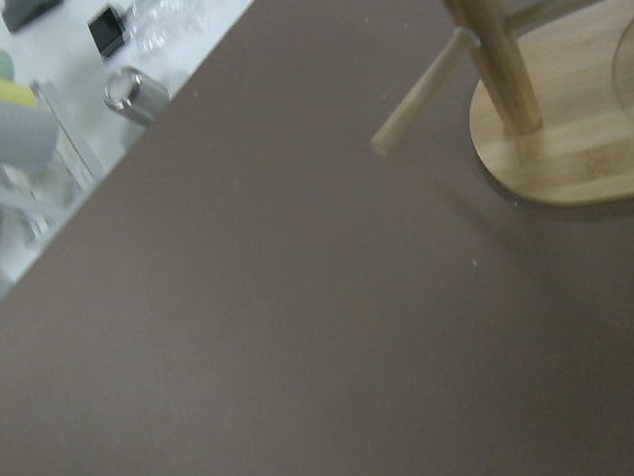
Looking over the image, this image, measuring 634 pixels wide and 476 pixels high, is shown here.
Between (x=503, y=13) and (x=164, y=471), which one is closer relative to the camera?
(x=503, y=13)

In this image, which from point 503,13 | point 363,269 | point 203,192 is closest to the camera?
point 503,13

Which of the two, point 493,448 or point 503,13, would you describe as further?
point 493,448

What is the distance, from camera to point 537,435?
34.7 cm

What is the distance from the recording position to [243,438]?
1.425 feet

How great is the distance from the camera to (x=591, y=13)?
0.380 metres

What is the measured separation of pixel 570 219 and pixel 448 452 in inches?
6.42

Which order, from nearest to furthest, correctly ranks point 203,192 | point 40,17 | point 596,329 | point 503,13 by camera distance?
1. point 503,13
2. point 596,329
3. point 203,192
4. point 40,17

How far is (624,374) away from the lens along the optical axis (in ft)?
1.095

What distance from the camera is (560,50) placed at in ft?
1.261

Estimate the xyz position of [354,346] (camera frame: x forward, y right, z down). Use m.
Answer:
(0.412, 0.026, 0.075)

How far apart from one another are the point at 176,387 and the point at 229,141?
0.207 meters

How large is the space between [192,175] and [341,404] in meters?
0.238

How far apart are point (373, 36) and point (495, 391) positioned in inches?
11.12

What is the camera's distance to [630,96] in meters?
0.358

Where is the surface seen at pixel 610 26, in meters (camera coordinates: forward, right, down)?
(0.373, 0.189, -0.136)

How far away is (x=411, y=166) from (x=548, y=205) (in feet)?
0.323

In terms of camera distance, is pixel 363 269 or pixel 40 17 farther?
pixel 40 17

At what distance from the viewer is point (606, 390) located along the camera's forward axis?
33.6 centimetres

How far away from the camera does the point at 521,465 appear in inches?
13.67

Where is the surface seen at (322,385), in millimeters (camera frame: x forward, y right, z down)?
(416, 4, 102)

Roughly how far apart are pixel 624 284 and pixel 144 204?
39.2 cm

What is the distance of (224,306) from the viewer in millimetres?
470
